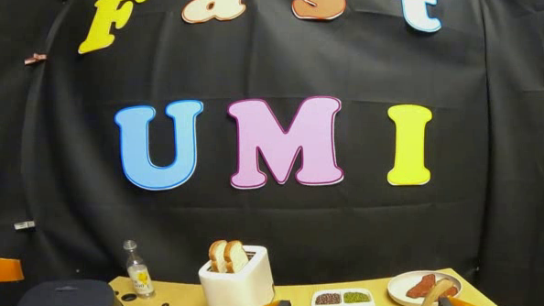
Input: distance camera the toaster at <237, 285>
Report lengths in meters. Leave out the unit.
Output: 0.578
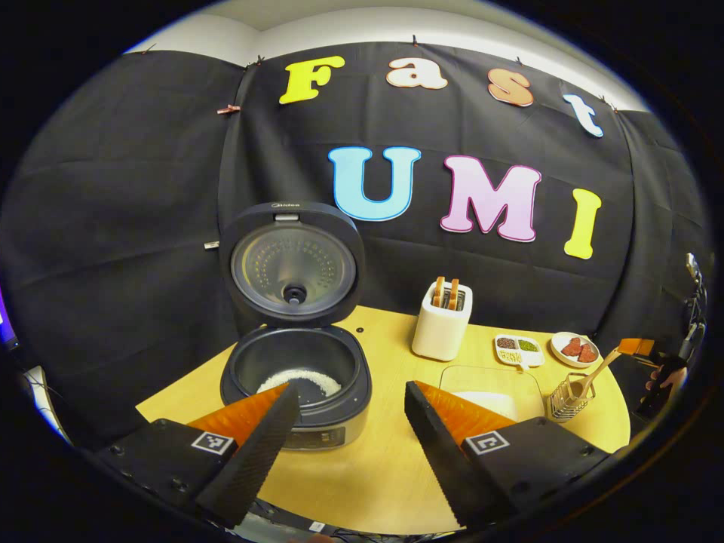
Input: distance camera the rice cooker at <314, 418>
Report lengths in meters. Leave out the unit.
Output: 0.237
